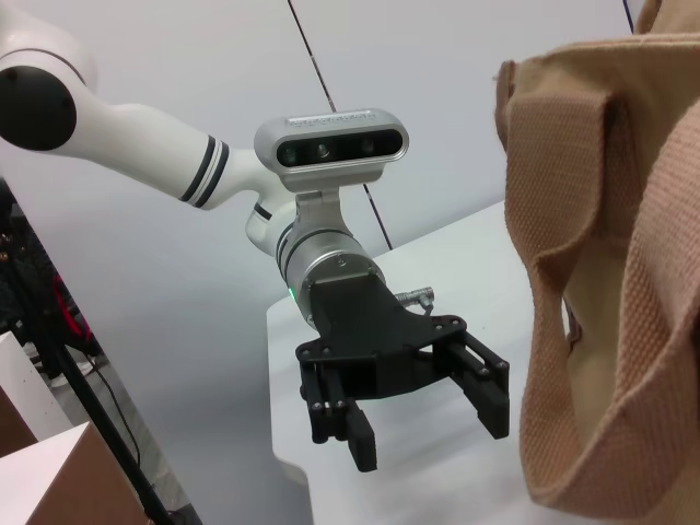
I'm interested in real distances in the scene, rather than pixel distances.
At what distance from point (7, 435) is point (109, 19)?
6.212 ft

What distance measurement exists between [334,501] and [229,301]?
1.613 feet

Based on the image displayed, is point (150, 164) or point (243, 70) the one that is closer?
point (150, 164)

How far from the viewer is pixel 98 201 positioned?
822 millimetres

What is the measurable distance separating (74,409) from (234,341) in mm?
2433

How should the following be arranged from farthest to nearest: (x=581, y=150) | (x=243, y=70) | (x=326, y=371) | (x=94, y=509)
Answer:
1. (x=94, y=509)
2. (x=243, y=70)
3. (x=326, y=371)
4. (x=581, y=150)

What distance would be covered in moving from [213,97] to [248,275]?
229 millimetres

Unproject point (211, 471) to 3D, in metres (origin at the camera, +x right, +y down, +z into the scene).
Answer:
(-0.203, 0.290, 0.929)

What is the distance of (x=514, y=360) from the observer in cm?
49.9

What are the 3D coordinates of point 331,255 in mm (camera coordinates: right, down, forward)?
(-17, -6, 451)

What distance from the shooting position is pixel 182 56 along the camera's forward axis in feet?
2.655

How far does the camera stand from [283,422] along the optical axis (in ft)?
1.796

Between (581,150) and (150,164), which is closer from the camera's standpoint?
(581,150)

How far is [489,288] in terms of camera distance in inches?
25.17

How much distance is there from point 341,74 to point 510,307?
0.413 m

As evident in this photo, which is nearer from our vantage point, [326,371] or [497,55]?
[326,371]

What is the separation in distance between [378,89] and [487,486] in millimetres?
593

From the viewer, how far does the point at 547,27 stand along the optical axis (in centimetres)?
87.2

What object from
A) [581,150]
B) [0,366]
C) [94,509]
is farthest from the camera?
[0,366]

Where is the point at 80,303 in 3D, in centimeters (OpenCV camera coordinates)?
(-35.2, 5.0, 84.8)

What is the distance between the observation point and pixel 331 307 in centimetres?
40.8

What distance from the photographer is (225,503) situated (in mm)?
943

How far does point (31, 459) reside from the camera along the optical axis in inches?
47.59
